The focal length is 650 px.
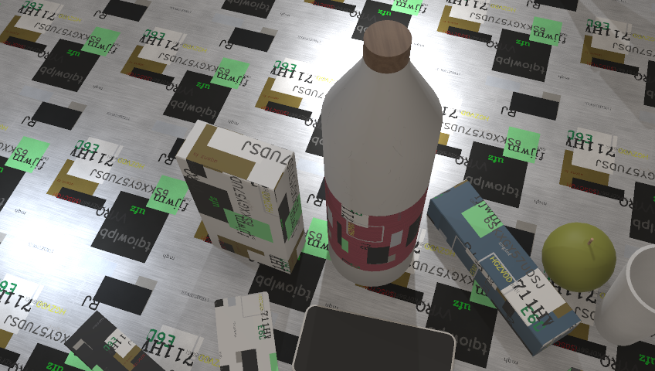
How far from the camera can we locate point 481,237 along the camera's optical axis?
2.077 ft

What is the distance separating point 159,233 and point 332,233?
8.00 inches

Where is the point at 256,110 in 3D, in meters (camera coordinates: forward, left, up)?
(0.762, 0.084, 0.088)

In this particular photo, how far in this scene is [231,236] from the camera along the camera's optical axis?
2.079 ft

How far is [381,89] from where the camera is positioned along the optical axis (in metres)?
0.418

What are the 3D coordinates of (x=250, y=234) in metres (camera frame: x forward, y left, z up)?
(0.608, 0.072, -0.046)

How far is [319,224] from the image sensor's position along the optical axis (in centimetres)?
68.6

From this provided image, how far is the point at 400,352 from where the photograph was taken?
60.8 centimetres

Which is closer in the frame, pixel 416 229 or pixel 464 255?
pixel 416 229

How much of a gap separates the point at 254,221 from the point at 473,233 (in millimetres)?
216

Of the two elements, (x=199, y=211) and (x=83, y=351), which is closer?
(x=83, y=351)

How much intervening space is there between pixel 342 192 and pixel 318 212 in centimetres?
19.2

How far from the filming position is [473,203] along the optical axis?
65.2 centimetres

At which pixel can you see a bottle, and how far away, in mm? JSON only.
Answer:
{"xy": [378, 158], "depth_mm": 445}

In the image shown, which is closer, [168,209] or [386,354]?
[386,354]

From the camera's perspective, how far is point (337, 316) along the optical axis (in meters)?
0.627

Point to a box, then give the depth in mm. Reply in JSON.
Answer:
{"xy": [245, 194], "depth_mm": 535}

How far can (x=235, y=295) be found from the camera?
64.9 centimetres

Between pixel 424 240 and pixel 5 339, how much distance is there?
16.78 inches
